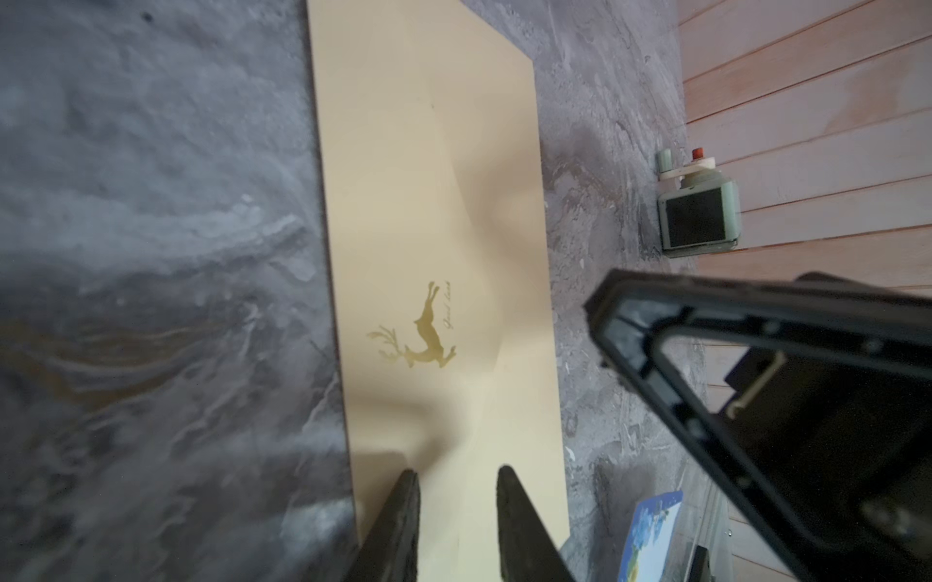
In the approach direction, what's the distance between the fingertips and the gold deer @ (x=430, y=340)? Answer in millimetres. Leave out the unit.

25

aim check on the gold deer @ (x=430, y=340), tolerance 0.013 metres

no

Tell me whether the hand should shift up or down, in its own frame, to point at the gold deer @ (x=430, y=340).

up

